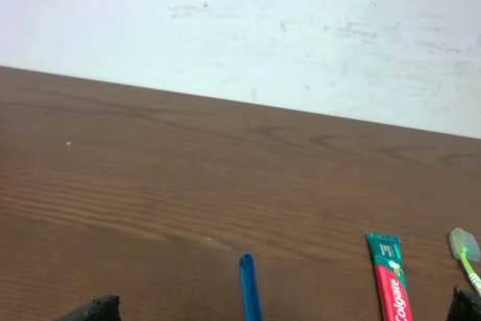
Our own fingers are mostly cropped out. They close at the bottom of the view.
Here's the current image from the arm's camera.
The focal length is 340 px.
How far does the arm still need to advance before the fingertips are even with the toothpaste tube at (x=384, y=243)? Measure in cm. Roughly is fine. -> Roughly 21 centimeters.
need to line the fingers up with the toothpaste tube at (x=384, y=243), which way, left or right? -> Right.
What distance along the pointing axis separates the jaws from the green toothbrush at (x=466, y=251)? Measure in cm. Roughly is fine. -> Roughly 21 centimeters.
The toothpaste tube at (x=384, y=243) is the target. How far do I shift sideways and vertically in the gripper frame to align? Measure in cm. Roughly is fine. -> Right: 11 centimeters; down: 13 centimeters.
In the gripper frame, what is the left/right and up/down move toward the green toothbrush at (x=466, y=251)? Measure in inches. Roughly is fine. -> Right: 8 inches; down: 5 inches.
